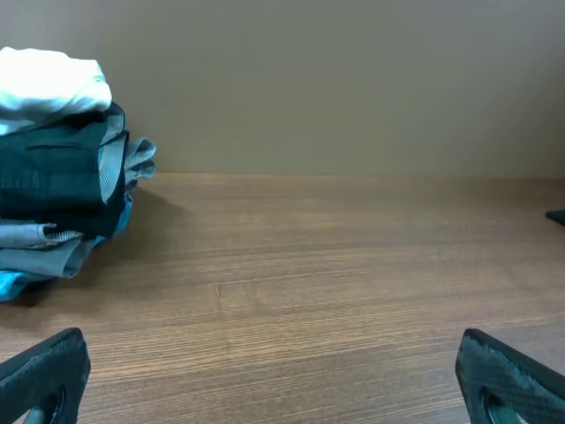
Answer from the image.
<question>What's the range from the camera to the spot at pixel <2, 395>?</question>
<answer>It's 0.066 m away.</answer>
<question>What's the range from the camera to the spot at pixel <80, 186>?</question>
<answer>It's 0.292 m away.</answer>
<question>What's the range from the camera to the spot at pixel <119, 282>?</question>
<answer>It's 0.365 m away.</answer>
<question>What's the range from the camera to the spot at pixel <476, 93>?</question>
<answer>It's 0.692 m away.</answer>
